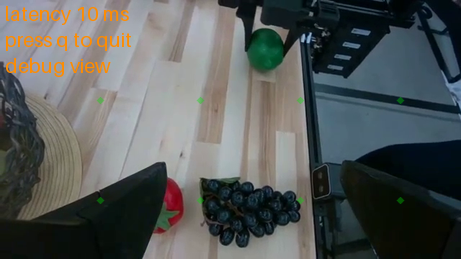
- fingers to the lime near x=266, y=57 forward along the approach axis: 0.324m.
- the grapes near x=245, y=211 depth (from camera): 0.274m.
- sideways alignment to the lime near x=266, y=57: 0.046m to the right.
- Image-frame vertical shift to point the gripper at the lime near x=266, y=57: Up.
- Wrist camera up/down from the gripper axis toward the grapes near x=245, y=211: Down.
